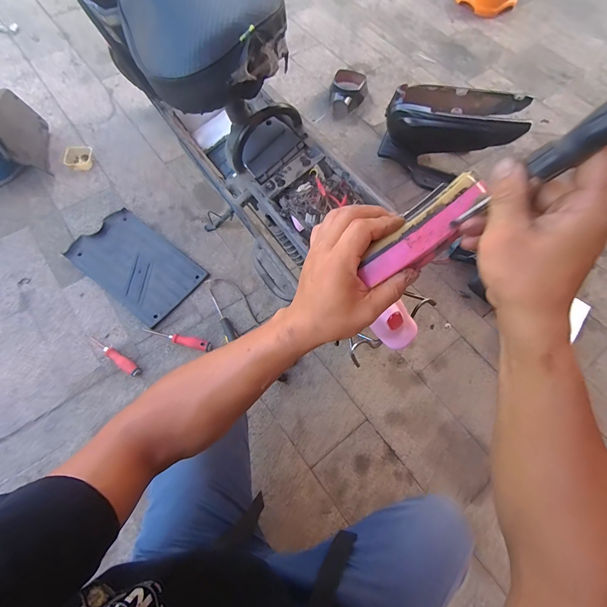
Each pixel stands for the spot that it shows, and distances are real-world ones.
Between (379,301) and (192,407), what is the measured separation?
0.644ft

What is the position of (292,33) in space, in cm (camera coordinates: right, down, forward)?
(-5.1, -126.0, 150.0)

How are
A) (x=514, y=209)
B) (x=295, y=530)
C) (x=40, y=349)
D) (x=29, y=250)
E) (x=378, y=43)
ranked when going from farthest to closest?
1. (x=378, y=43)
2. (x=29, y=250)
3. (x=40, y=349)
4. (x=295, y=530)
5. (x=514, y=209)

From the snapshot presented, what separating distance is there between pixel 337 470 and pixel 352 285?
0.70 metres

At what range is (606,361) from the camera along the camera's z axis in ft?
3.07

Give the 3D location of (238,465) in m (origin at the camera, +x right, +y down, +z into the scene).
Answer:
(-0.114, 0.286, 0.568)

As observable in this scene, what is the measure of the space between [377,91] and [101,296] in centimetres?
134.5

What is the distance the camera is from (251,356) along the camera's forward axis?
296 mm

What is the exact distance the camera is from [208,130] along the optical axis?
96.9 centimetres

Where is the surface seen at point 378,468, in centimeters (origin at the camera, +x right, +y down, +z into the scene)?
(19.2, 42.1, 82.0)

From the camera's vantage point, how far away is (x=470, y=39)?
1533 millimetres

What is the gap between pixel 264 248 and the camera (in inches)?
32.07

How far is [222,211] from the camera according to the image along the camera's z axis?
1.11 m

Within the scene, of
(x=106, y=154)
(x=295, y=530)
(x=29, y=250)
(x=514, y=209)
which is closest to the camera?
(x=514, y=209)

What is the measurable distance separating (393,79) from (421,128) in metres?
0.47

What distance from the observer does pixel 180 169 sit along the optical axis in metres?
1.16

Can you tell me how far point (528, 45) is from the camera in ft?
5.04

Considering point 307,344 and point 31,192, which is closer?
point 307,344

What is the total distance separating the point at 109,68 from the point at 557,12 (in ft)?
7.19

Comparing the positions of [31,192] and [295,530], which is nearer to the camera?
[295,530]

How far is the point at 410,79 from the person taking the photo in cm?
141.5

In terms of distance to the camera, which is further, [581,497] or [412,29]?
[412,29]

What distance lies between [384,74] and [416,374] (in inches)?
51.79
